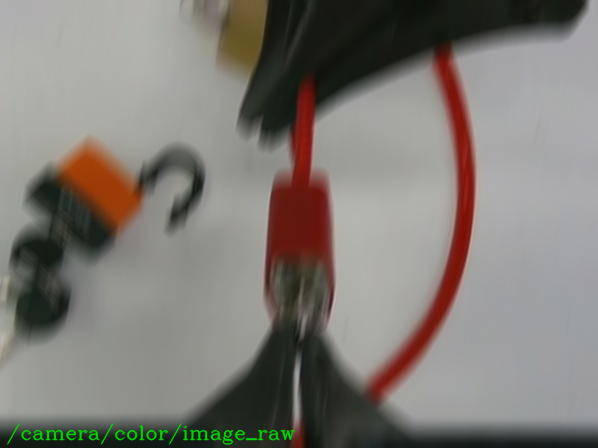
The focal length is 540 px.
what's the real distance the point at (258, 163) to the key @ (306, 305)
Approximately 21.2 cm.

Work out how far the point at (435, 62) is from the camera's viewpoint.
Approximately 43.3 cm.

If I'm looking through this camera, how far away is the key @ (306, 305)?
Approximately 14.6 cm.

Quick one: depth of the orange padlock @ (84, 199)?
Approximately 27.1 cm.

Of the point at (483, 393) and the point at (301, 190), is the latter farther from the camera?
No.

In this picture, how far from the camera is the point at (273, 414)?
Approximately 8.3 cm.

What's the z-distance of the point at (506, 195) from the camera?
Approximately 45.9 cm.

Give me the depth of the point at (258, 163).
Approximately 34.7 cm.

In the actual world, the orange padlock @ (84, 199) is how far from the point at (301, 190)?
Approximately 16.0 cm.

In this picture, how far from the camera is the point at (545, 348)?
Approximately 45.9 cm.

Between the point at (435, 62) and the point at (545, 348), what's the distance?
Approximately 26.0 cm.

